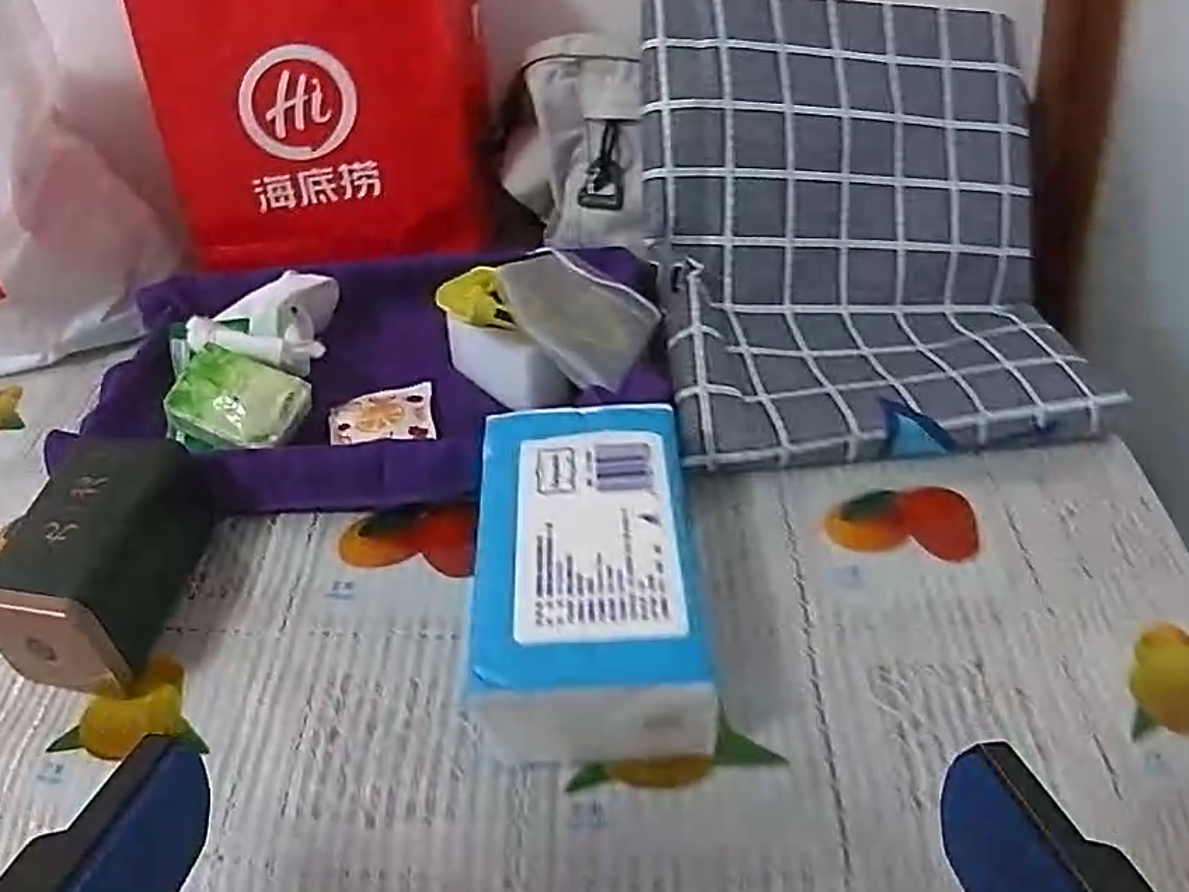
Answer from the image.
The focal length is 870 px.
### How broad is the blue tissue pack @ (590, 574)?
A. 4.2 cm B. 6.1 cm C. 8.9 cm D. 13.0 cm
C.

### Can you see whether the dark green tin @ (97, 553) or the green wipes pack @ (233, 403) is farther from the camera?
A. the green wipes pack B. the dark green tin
A.

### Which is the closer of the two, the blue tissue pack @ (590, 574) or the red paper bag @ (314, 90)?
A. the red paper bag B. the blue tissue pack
B.

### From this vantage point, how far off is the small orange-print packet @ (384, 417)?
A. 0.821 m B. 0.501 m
B.

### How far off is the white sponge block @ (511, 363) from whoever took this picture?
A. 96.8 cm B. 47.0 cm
B.

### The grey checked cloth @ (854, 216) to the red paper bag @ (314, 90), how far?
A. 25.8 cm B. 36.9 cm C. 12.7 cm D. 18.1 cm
B.

